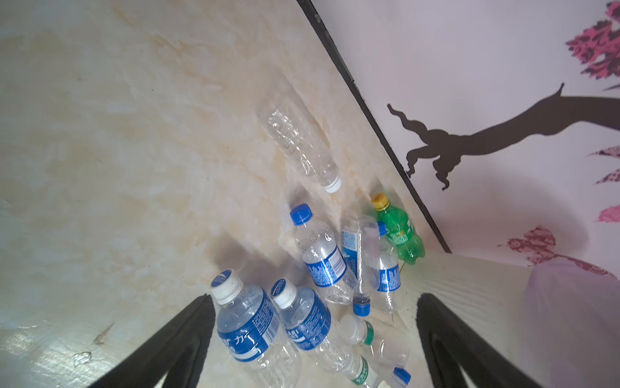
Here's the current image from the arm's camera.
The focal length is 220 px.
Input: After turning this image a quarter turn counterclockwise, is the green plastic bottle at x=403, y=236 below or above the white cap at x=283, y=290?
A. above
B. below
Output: A.
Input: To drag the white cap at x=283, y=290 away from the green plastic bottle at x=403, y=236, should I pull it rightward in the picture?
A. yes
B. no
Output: B.
